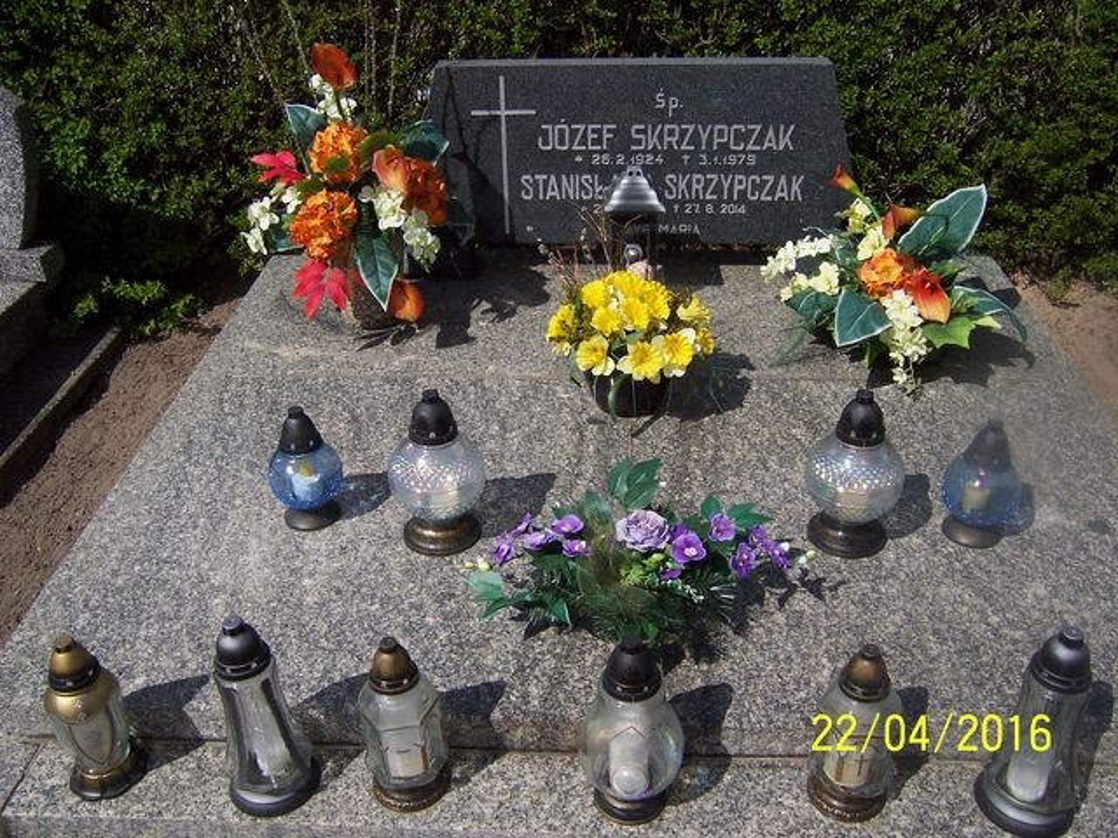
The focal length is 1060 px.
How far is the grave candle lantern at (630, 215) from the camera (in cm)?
219.6
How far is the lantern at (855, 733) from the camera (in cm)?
123.1
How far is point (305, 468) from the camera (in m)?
1.593
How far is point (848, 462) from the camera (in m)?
1.480
